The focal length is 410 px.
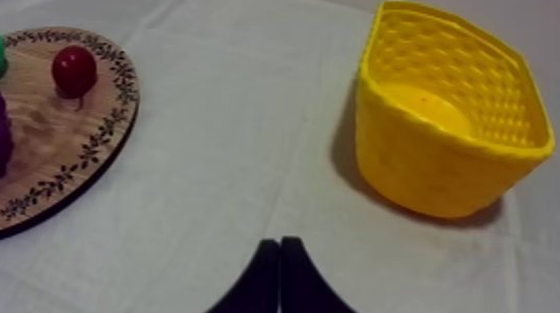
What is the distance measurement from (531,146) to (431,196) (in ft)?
0.358

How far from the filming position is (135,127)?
1.177 ft

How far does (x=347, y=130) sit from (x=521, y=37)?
0.415 metres

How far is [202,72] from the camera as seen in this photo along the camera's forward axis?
1.410 ft

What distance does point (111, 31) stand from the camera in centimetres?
46.2

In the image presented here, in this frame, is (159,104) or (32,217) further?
(159,104)

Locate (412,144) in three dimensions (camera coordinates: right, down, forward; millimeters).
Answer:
(95, -9, 279)

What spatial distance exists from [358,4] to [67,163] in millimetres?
490

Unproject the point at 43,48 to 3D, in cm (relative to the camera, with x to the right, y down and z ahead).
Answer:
(-28.7, -13.1, 41.5)

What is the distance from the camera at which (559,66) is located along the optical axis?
22.92 inches

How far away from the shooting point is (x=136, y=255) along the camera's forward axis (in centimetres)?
27.4

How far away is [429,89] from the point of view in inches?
18.10

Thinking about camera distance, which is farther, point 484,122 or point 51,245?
point 484,122

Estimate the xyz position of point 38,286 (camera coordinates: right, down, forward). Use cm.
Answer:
(-17.3, 9.2, 24.0)

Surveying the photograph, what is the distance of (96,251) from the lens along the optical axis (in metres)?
0.270

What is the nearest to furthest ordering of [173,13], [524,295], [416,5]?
[524,295] → [416,5] → [173,13]

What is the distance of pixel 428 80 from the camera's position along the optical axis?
1.495 ft

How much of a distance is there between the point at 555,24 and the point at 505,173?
0.456m

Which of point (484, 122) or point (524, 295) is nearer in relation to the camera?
point (524, 295)

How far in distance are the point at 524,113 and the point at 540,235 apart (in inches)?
5.01

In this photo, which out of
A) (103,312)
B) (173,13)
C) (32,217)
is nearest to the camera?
(103,312)

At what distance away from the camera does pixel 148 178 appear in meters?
0.324

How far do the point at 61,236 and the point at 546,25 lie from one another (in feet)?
2.376
